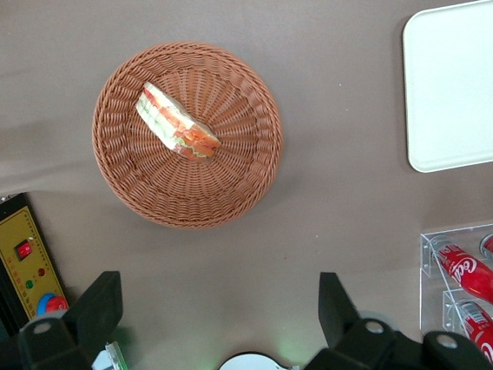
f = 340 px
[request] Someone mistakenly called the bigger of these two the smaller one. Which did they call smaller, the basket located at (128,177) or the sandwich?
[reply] the basket
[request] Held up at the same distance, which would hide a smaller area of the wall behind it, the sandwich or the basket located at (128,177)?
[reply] the sandwich
